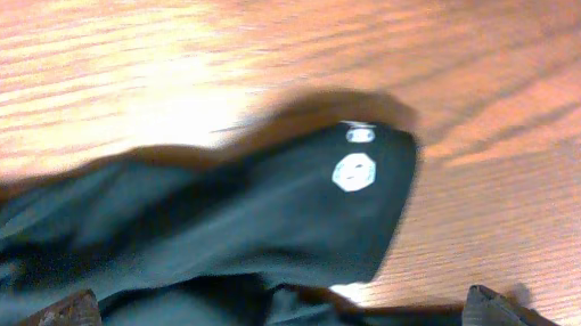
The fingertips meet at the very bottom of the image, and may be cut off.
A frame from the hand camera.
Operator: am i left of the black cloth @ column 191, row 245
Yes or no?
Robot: no
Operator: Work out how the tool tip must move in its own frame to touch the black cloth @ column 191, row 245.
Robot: left by 4.5 centimetres / down by 3.7 centimetres / forward by 8.8 centimetres
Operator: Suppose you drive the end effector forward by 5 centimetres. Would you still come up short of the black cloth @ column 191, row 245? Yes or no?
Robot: yes
